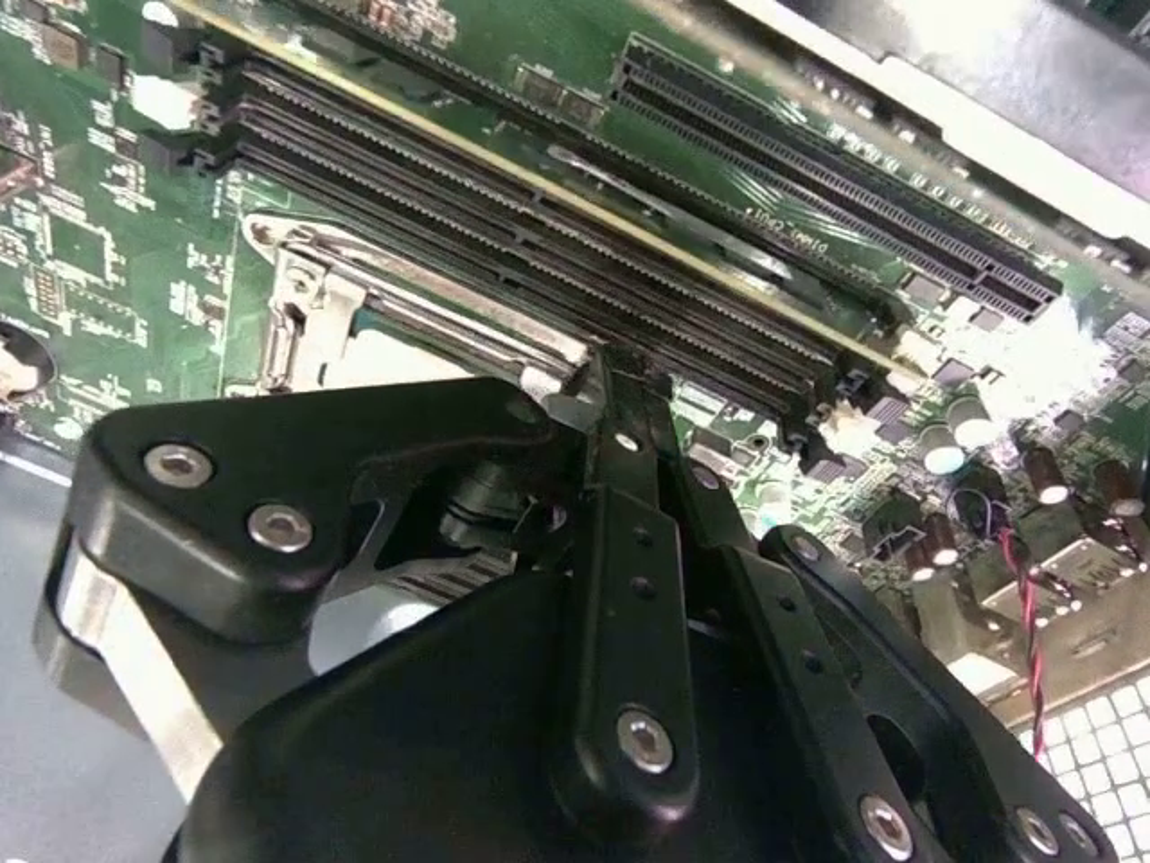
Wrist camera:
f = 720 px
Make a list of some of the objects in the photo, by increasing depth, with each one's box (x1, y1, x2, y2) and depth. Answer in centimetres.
1. black RAM module: [611, 38, 1060, 322]; 11.9 cm
2. black RAM module: [201, 56, 859, 421]; 14.7 cm
3. red and black wire: [999, 527, 1046, 759]; 15.2 cm
4. green computer motherboard: [0, 0, 1150, 583]; 17.5 cm

